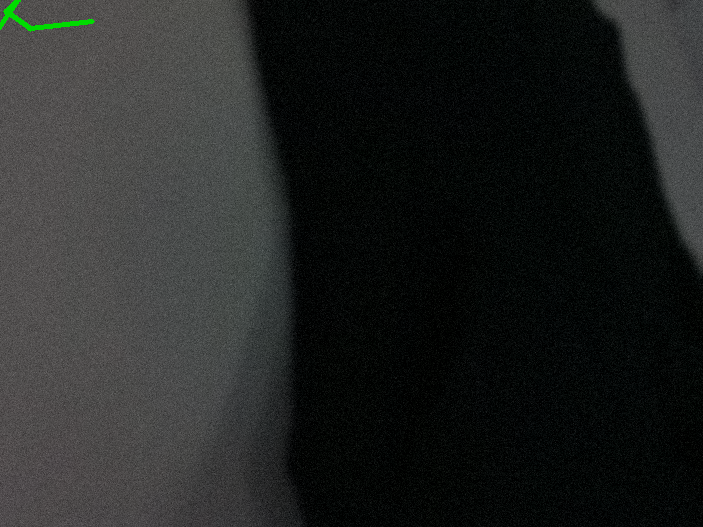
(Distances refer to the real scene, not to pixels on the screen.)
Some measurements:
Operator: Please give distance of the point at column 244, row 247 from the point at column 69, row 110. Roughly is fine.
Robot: 0.07 meters
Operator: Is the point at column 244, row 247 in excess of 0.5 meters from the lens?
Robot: No
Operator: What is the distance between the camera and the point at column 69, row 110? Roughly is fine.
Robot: 0.21 meters
